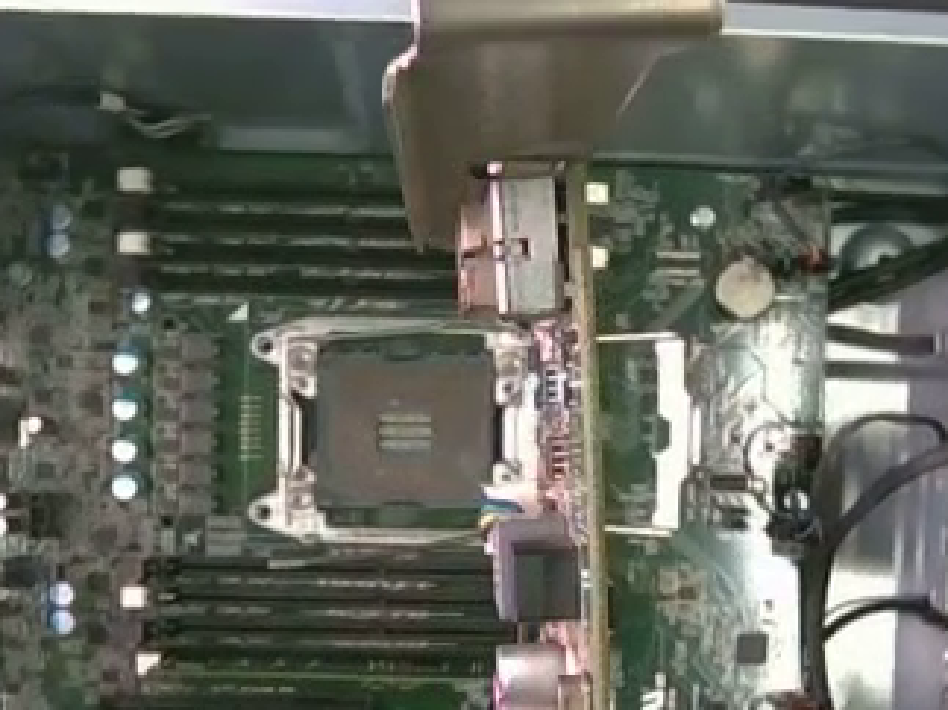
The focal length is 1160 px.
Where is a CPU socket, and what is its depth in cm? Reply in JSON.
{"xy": [406, 415], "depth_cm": 38.7}
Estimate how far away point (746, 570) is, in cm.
39.7
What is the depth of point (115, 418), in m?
0.383
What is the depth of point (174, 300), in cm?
38.3
